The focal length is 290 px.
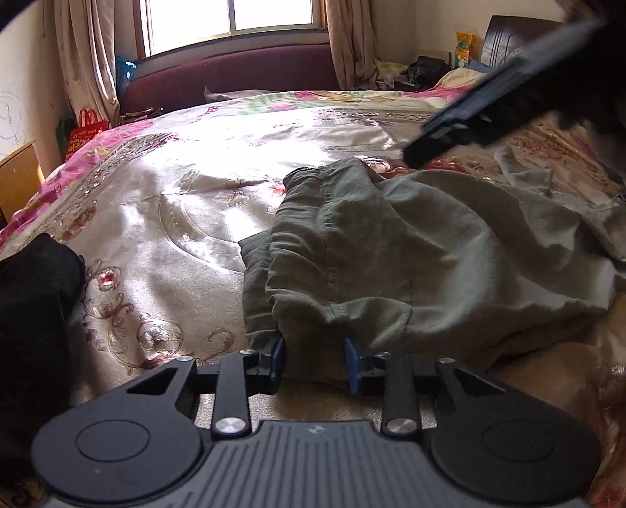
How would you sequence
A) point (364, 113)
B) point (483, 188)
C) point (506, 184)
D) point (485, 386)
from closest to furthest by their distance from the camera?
point (485, 386)
point (483, 188)
point (506, 184)
point (364, 113)

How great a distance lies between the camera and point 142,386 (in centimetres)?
7.2

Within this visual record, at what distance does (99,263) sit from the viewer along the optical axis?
23.7 cm

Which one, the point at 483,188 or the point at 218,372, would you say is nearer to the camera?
the point at 218,372

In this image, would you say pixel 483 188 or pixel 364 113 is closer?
pixel 483 188

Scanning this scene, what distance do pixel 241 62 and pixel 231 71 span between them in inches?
3.70

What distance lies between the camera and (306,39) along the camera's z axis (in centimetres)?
169.0

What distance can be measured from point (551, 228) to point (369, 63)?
2.165 metres

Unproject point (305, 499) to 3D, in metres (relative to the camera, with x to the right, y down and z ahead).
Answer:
(-0.002, 0.038, 0.038)

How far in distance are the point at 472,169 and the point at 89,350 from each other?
21.73 inches

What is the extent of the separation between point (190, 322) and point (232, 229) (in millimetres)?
110

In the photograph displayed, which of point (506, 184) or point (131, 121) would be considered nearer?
point (506, 184)

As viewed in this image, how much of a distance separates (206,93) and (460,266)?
6.873 feet

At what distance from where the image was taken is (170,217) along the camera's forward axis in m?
0.290

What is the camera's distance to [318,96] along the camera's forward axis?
3.192ft

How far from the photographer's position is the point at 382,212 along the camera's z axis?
20.1 cm

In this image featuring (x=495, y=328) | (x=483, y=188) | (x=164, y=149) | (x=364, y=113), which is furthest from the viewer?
(x=364, y=113)

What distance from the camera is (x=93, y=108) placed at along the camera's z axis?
1344 mm

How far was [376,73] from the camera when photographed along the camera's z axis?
5.833ft

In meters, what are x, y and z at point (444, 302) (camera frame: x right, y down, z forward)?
(0.077, 0.018, 0.161)

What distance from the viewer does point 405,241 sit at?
7.50 inches

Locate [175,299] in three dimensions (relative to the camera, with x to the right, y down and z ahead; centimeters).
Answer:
(-10.8, 2.1, 20.6)

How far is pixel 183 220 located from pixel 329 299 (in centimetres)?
19.8
